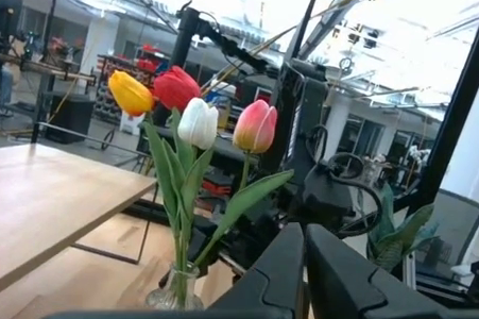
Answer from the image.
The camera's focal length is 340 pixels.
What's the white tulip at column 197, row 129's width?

Looks like 3.8 centimetres.

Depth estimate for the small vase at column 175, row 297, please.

That's 35.7 centimetres.

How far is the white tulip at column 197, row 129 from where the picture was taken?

The depth is 33.7 centimetres.

